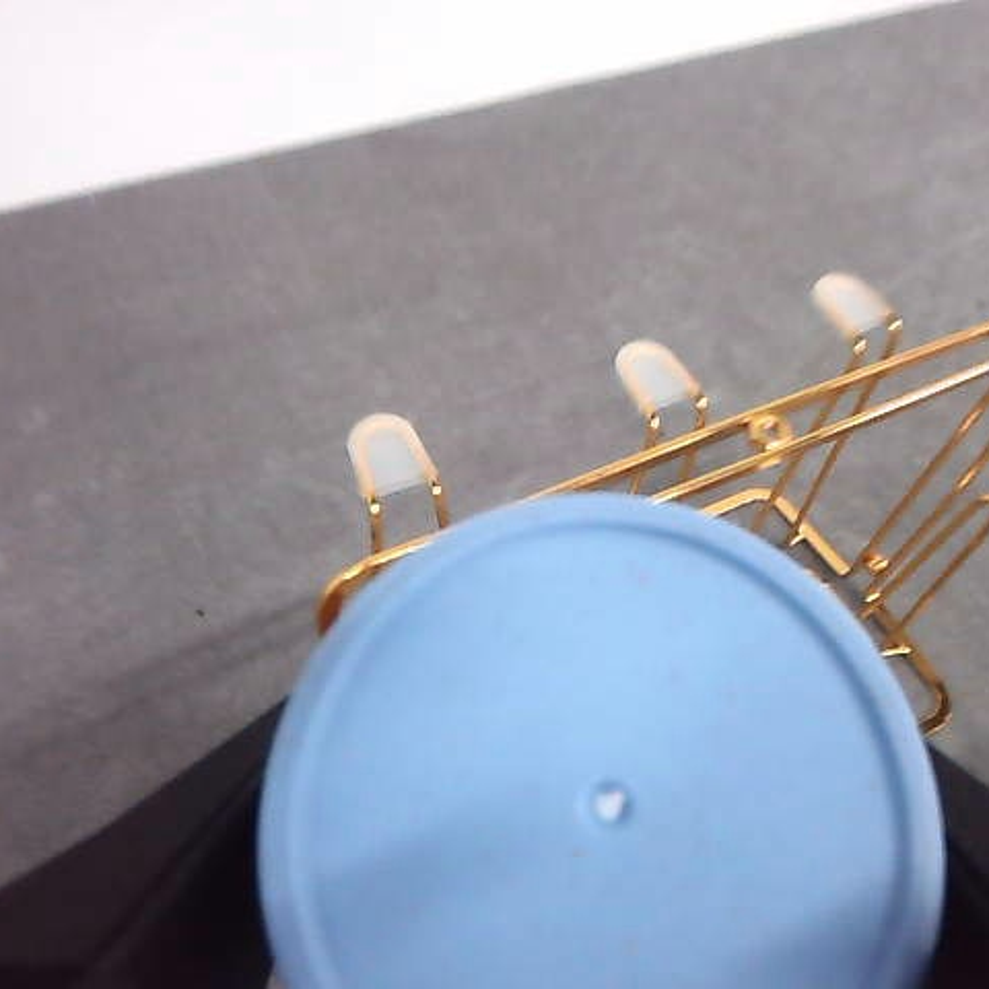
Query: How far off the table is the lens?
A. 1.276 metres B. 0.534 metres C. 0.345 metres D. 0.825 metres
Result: C.
